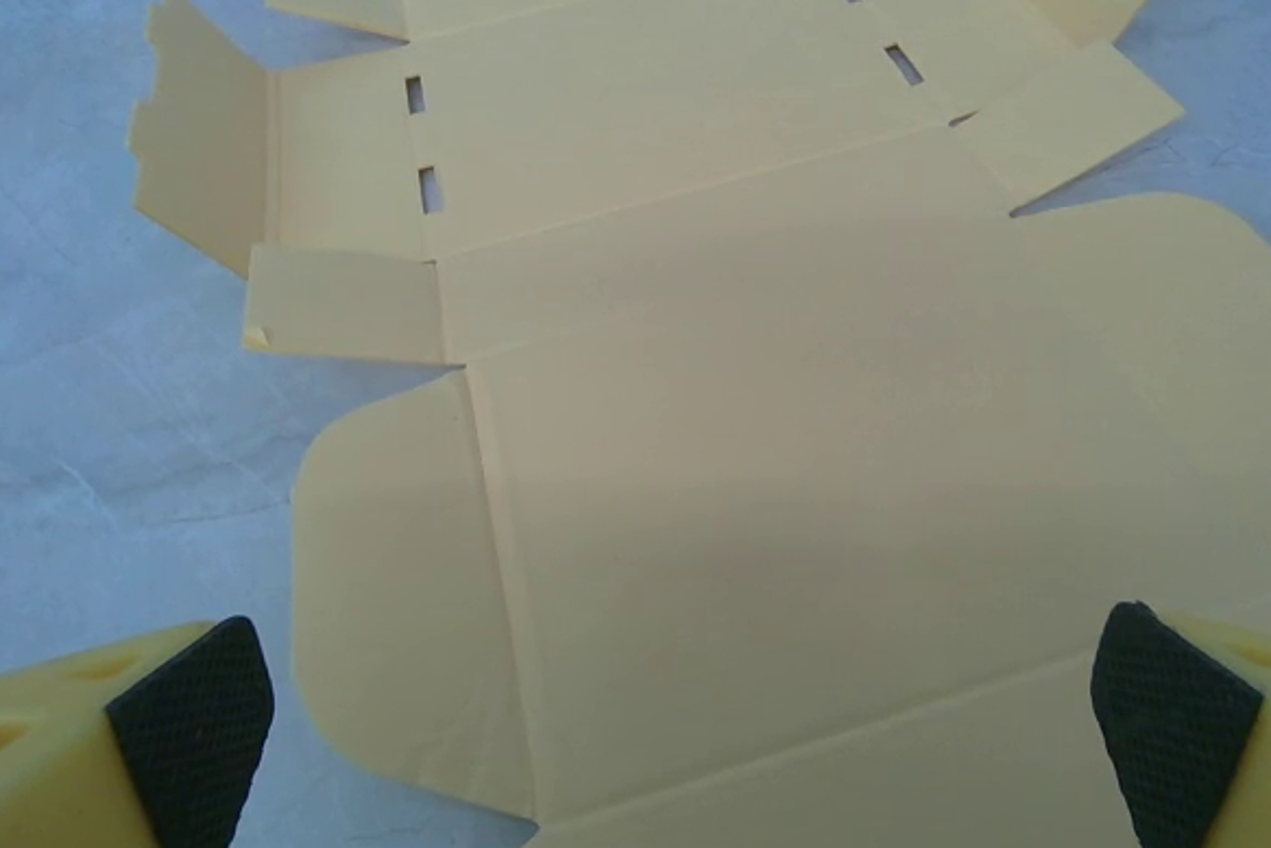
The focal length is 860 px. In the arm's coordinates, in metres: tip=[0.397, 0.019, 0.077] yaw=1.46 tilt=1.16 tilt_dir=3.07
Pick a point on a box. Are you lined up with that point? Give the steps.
Box: pixel (809, 467)
Where the gripper would land if lowered vertically: (717, 800)
Error right in the picture ≈ 0.021 m
Error up in the picture ≈ 0.062 m
Picture right, in the arm's axes = (cos(yaw), sin(yaw)) = (cos(1.46), sin(1.46)) = (0.111, 0.994)
Picture up, in the arm's axes = (-sin(yaw), cos(yaw)) = (-0.994, 0.111)
Move = error right × picture right + error up × picture up = 0.021 × (0.111, 0.994) + 0.062 × (-0.994, 0.111) = (-0.059, 0.028) m
Goal = tip + move = (0.397, 0.019) + (-0.059, 0.028) = (0.338, 0.047) m
Distance to move = √((-0.059)² + 0.028²) = 0.065 m
Lined up (within 0.02 m)? 0.065 ≥ 0.02, so no
